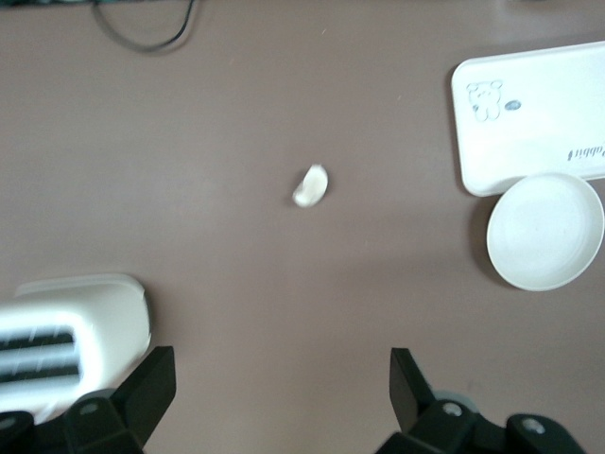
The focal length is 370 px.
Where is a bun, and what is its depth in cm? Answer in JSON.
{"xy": [310, 186], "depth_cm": 57.9}
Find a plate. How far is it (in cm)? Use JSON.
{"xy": [545, 232], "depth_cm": 62.5}
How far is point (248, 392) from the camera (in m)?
0.63
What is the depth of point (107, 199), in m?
0.59
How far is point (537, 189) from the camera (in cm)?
61.8
